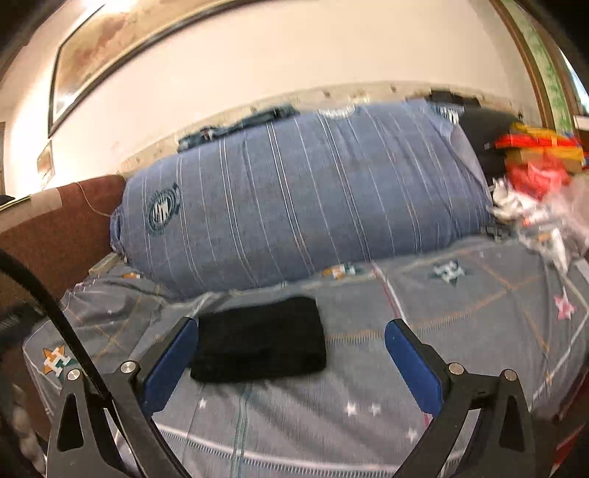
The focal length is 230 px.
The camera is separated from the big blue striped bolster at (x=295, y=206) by 22 inches.
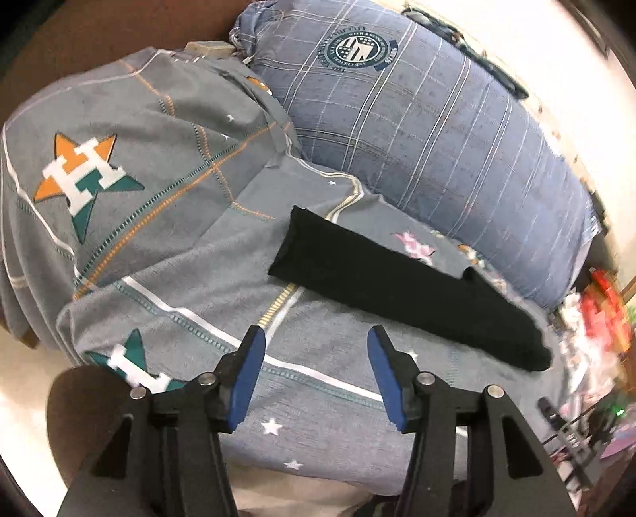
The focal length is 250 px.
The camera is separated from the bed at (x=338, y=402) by 8 inches.
